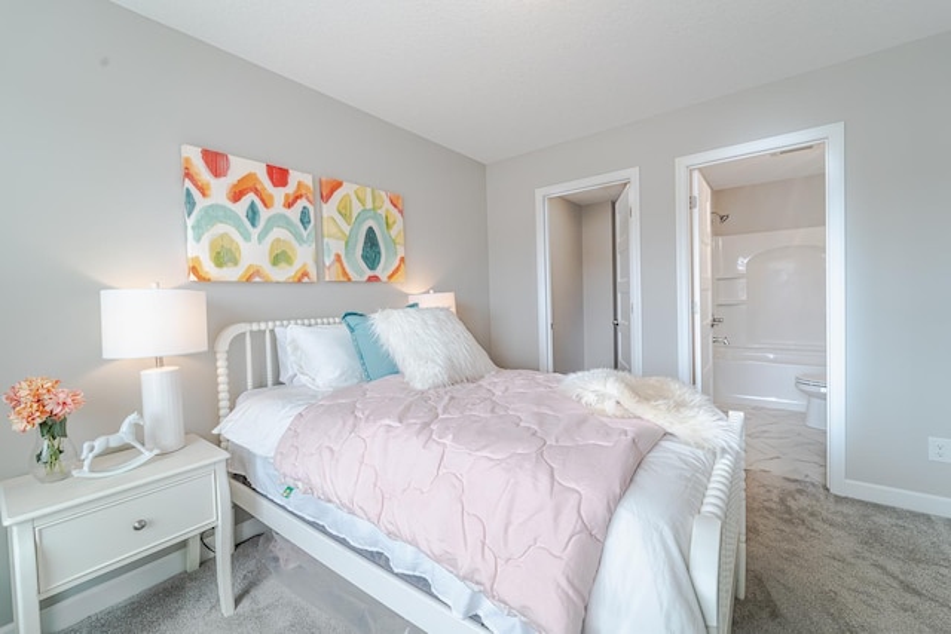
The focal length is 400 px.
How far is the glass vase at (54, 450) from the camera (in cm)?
129.3
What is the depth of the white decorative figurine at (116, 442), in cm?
138.6
